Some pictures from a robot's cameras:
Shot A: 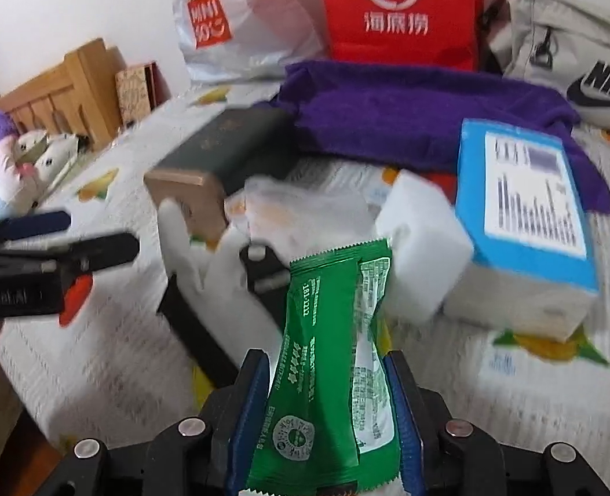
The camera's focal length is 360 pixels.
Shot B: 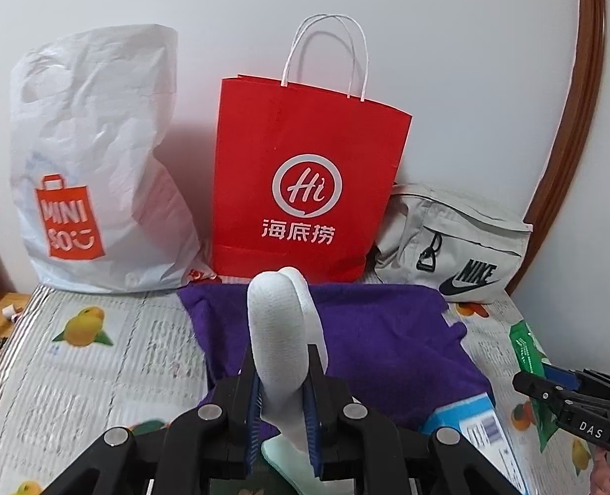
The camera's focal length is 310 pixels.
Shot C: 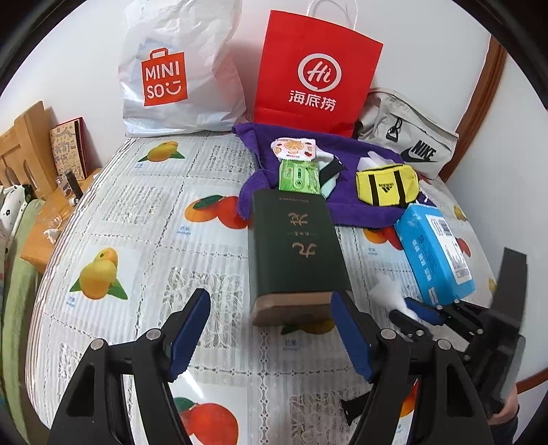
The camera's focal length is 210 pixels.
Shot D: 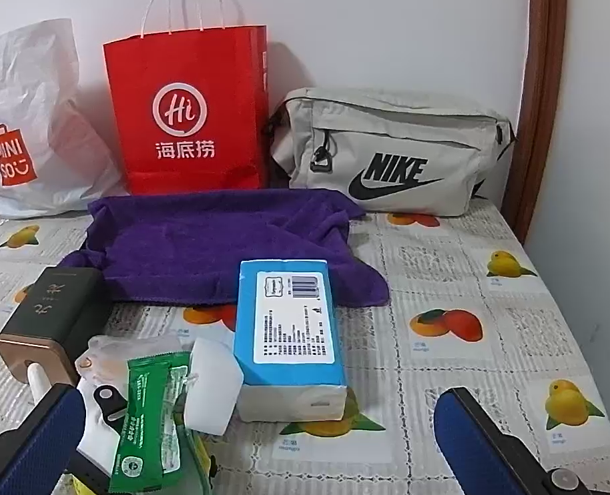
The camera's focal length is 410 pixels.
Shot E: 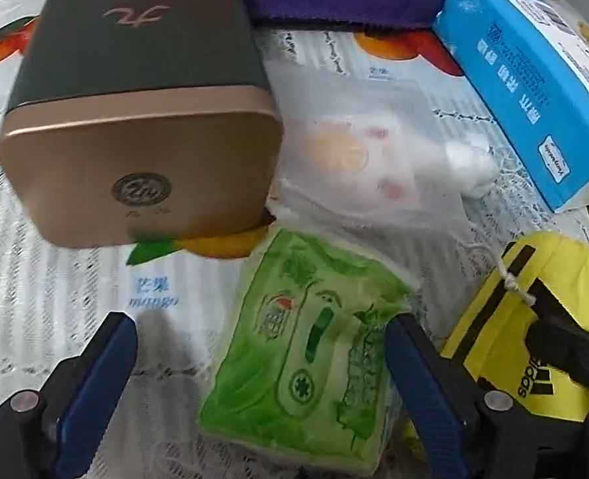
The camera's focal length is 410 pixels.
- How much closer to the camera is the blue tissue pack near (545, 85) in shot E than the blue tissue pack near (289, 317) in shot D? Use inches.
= 7.0
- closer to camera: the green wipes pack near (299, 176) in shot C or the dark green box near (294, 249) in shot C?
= dark green box
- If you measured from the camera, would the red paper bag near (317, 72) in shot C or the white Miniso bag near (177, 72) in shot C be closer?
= white Miniso bag
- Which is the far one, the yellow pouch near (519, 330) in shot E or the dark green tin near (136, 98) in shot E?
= yellow pouch
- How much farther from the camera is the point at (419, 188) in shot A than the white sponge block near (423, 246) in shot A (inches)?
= 1.8
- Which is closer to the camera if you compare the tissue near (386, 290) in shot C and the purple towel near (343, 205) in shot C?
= tissue
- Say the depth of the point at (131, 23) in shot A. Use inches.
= 29.1
